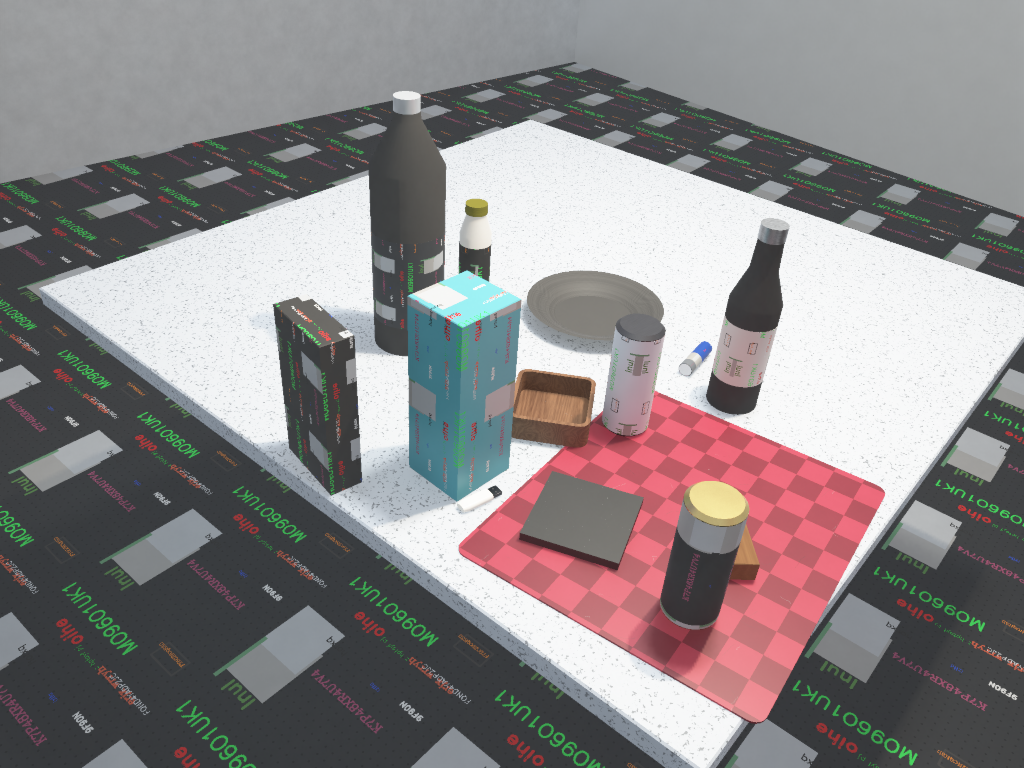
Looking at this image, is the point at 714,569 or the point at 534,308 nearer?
the point at 714,569

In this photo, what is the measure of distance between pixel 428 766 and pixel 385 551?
0.773 meters

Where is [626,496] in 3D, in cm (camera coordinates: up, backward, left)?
(-11.4, -89.5, -11.6)

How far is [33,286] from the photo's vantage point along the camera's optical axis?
263.1cm

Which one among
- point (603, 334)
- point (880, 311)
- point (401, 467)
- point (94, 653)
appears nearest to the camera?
point (401, 467)

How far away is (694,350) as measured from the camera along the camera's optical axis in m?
1.118

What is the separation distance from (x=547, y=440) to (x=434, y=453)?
0.146 metres

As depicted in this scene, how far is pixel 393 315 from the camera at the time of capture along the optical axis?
3.499ft

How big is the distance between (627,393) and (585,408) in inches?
3.31

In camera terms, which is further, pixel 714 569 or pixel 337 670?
pixel 337 670

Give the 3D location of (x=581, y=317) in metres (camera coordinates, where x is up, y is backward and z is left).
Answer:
(0.090, -1.193, -0.094)

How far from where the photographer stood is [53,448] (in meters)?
2.048

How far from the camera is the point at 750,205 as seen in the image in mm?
1548

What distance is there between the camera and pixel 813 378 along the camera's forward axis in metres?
1.112

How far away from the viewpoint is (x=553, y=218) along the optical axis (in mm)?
1455

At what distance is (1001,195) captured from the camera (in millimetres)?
3545

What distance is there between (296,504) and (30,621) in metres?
0.548

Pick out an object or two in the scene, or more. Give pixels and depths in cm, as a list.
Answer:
- battery (695,358): 110.2 cm
- tray (553,408): 102.0 cm
